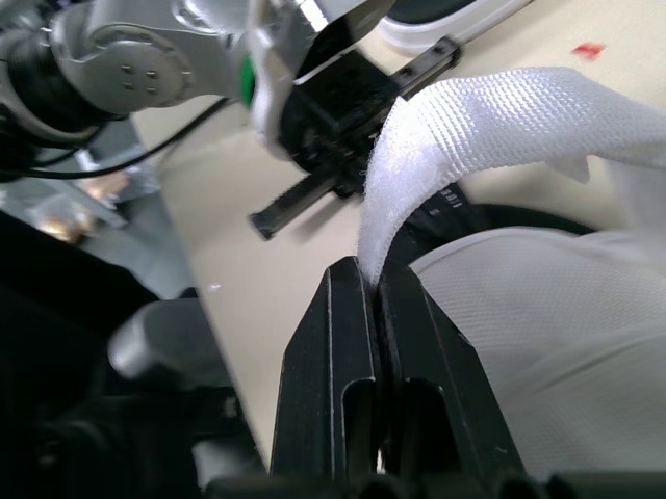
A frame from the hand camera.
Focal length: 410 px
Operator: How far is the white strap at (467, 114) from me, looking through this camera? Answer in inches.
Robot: 3.0 in
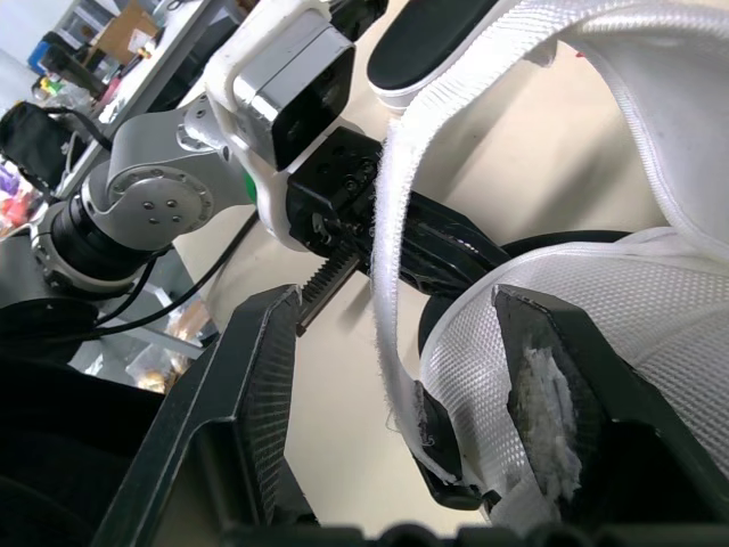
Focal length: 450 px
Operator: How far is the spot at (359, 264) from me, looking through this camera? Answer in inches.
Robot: 8.1 in
